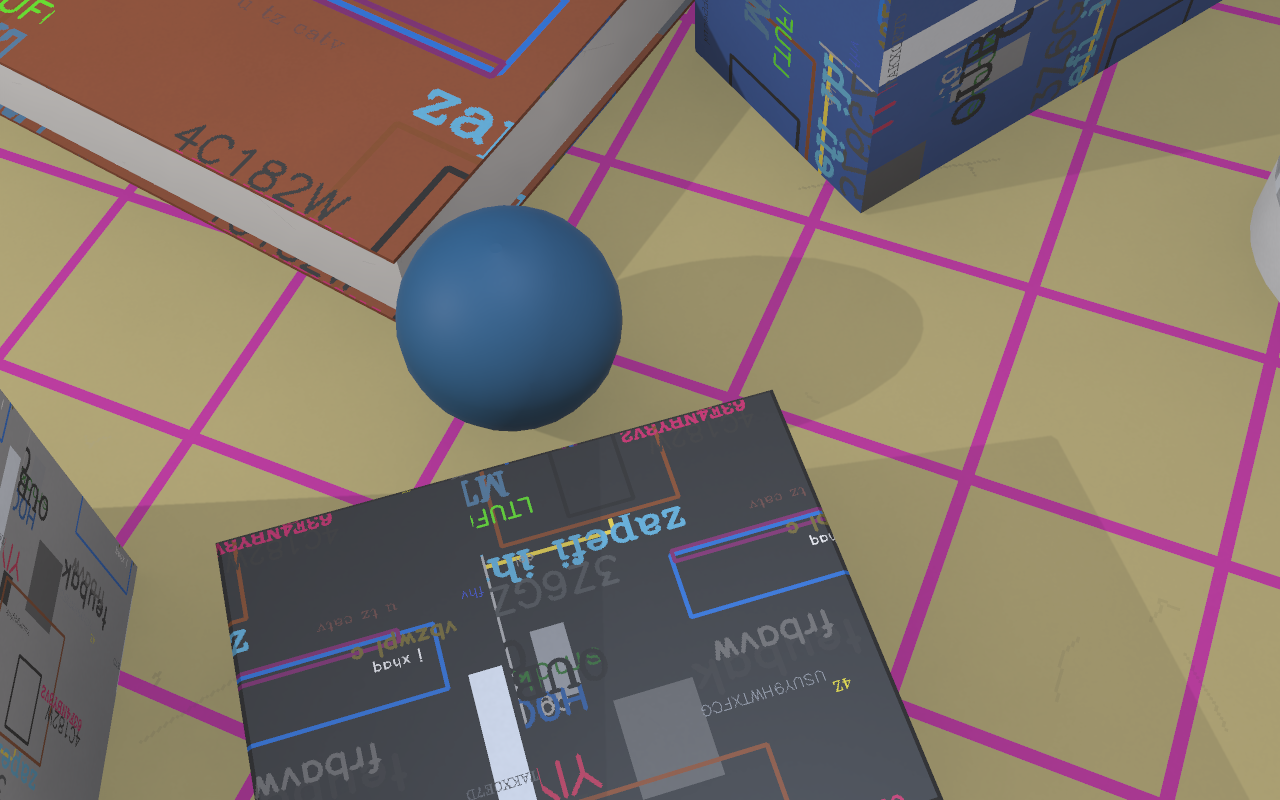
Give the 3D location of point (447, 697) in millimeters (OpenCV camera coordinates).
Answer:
(-28, 43, 207)

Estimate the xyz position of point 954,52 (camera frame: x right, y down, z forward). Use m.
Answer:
(0.058, -0.064, 0.264)

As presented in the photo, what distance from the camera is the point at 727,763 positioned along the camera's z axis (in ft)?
0.66

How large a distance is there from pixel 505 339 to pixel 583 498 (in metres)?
0.03

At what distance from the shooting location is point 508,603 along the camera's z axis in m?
0.21

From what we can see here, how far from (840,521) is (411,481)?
7.7 cm

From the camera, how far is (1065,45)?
0.29m

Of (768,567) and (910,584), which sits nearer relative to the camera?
(768,567)

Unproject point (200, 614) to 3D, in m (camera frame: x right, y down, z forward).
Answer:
(-0.076, 0.037, 0.247)

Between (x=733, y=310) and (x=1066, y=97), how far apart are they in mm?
90

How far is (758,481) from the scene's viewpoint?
22.4 centimetres

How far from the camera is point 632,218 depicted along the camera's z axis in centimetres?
29.0

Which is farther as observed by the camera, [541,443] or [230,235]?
[230,235]

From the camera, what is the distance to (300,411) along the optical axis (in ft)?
0.88

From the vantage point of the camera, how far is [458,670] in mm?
209

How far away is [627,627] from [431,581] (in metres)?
0.03

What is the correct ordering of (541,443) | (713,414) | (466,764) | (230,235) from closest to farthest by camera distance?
(466,764) < (713,414) < (541,443) < (230,235)

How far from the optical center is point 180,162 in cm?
28.3

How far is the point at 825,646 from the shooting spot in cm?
20.9

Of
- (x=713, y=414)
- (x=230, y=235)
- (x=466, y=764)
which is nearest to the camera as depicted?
(x=466, y=764)

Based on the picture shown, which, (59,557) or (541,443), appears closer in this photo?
(59,557)

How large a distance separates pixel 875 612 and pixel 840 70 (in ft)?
0.33
